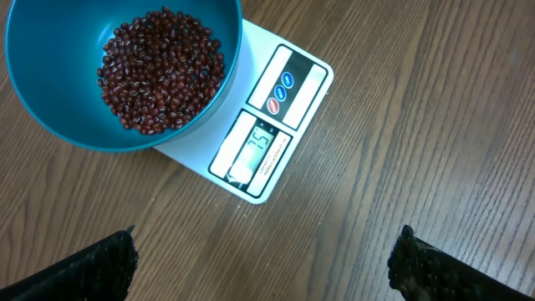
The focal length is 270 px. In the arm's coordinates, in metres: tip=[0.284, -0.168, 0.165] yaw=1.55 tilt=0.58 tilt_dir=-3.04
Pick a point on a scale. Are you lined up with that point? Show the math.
Scale: at (236, 150)
Spot straight below the gripper: (281, 206)
Gap right in the image: about -0.041 m
Gap up in the image: about 0.052 m
Image right, in the arm's axes = (cos(yaw), sin(yaw)) = (cos(1.55), sin(1.55)) = (0.021, 1.000)
Image up, in the arm's axes = (-sin(yaw), cos(yaw)) = (-1.000, 0.021)
Move = gap right * image right + gap up * image up = -0.041 * (0.021, 1.000) + 0.052 * (-1.000, 0.021) = (-0.053, -0.040) m
New position = tip + move = (0.284, -0.168) + (-0.053, -0.040) = (0.231, -0.208) m
Distance to move = sqrt((-0.053)^2 + (-0.040)^2) = 0.066 m
Lined up (within 0.02 m)? 0.066 >= 0.02, so no
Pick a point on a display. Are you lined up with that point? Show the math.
Display: at (259, 140)
Spot straight below the gripper: (281, 206)
Gap right in the image: about -0.020 m
Gap up in the image: about 0.062 m
Image right, in the arm's axes = (cos(yaw), sin(yaw)) = (cos(1.55), sin(1.55)) = (0.021, 1.000)
Image up, in the arm's axes = (-sin(yaw), cos(yaw)) = (-1.000, 0.021)
Move = gap right * image right + gap up * image up = -0.020 * (0.021, 1.000) + 0.062 * (-1.000, 0.021) = (-0.062, -0.019) m
New position = tip + move = (0.284, -0.168) + (-0.062, -0.019) = (0.222, -0.187) m
Distance to move = sqrt((-0.062)^2 + (-0.019)^2) = 0.065 m
Lined up (within 0.02 m)? 0.065 >= 0.02, so no
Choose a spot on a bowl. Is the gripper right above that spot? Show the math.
Bowl: at (58, 29)
Spot straight below the gripper: (281, 206)
Gap right in the image: about -0.178 m
Gap up in the image: about 0.143 m
Image right, in the arm's axes = (cos(yaw), sin(yaw)) = (cos(1.55), sin(1.55)) = (0.021, 1.000)
Image up, in the arm's axes = (-sin(yaw), cos(yaw)) = (-1.000, 0.021)
Move = gap right * image right + gap up * image up = -0.178 * (0.021, 1.000) + 0.143 * (-1.000, 0.021) = (-0.147, -0.175) m
New position = tip + move = (0.284, -0.168) + (-0.147, -0.175) = (0.137, -0.343) m
Distance to move = sqrt((-0.147)^2 + (-0.175)^2) = 0.229 m
Lined up (within 0.02 m)? 0.229 >= 0.02, so no
